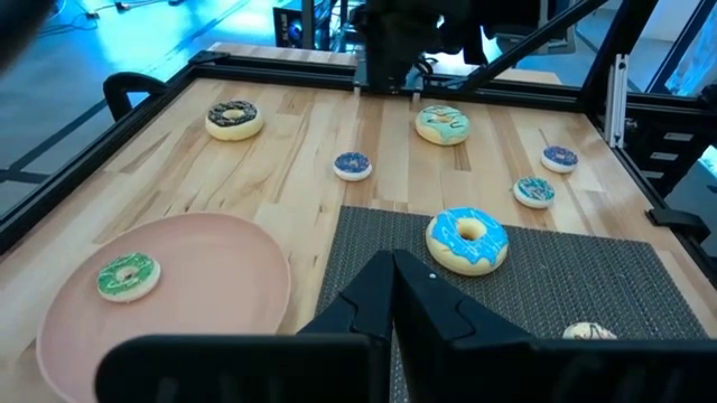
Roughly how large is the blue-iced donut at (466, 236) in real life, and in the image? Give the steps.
Real span ≈ 8.2 cm
Opposite edges: (426, 241), (508, 241)
Span in pixels = 508 − 426 = 82 px
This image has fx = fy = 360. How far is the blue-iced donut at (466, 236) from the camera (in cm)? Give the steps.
Distance = focal length × real span / span in pixels = 360 × 8.2 / 82 = 36.0 cm
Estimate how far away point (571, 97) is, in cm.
66.7
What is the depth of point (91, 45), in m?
3.123
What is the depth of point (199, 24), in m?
3.669
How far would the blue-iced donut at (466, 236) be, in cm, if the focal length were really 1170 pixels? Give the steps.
Distance = focal length × real span / span in pixels = 1170 × 8.2 / 82 = 117.0 cm
